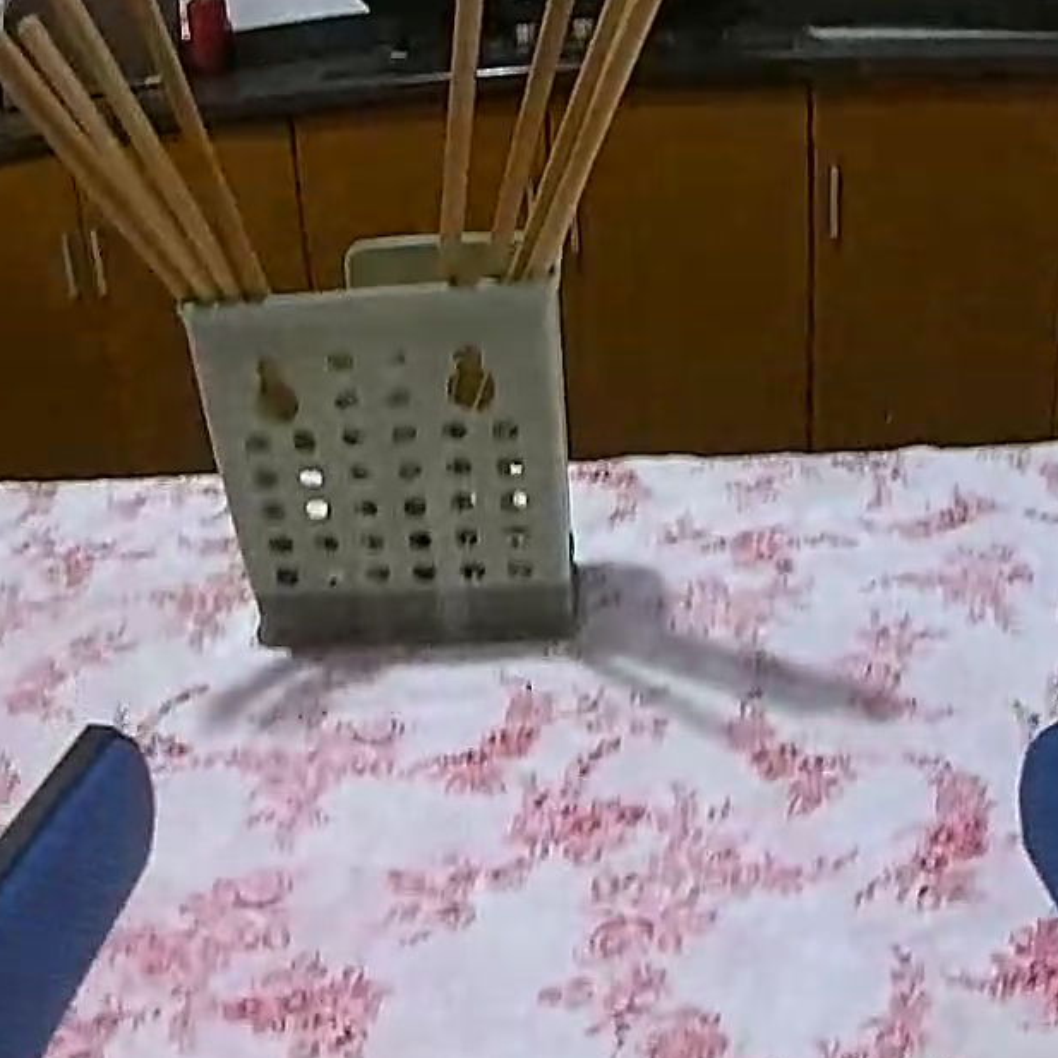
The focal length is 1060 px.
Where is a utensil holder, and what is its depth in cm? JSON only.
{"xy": [391, 429], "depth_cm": 37.0}
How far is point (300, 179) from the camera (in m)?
1.518
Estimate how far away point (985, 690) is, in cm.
35.9
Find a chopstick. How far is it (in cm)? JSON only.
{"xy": [630, 11], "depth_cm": 28.3}
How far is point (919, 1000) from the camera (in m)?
0.238
